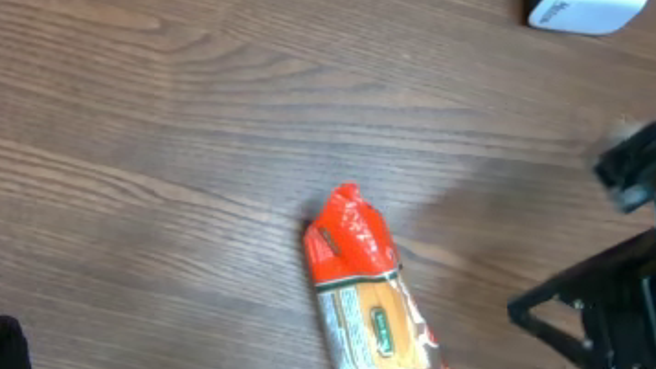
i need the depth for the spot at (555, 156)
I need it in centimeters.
The depth is 50.5 cm.
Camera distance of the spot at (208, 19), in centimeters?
It's roughly 46.7 cm from the lens.
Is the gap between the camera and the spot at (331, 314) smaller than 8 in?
no
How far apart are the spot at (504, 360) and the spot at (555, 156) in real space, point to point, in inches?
Looks like 6.8 in.
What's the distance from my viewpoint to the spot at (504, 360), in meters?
Somewhere near 0.469 m.
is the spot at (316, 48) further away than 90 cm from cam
no
